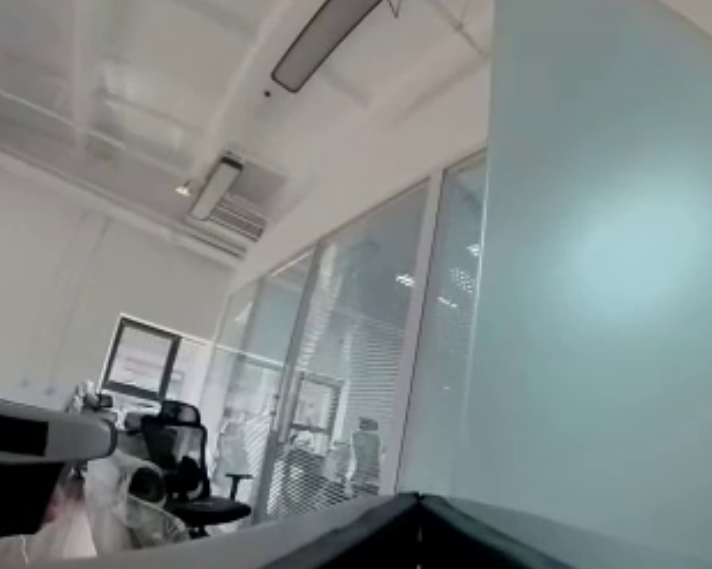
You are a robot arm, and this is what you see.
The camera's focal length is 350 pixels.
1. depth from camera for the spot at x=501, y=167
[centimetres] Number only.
31.1
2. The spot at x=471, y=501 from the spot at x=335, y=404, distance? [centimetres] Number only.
159.7
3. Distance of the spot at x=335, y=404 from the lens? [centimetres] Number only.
172.0
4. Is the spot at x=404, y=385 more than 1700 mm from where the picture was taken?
Nope.
